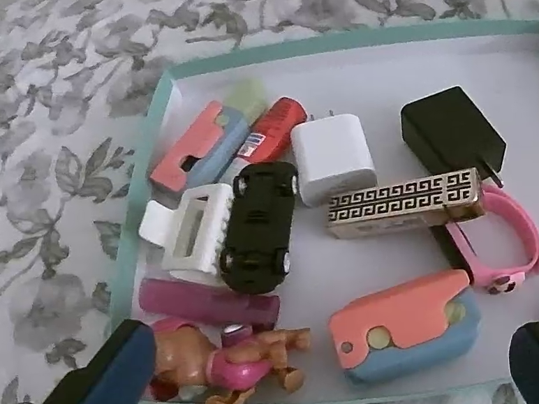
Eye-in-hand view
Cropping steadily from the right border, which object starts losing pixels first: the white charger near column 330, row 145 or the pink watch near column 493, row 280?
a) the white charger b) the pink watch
b)
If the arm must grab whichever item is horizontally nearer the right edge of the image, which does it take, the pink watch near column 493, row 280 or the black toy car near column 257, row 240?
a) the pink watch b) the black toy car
a)
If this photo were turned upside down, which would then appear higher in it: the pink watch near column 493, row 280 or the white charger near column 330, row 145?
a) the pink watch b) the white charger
a)
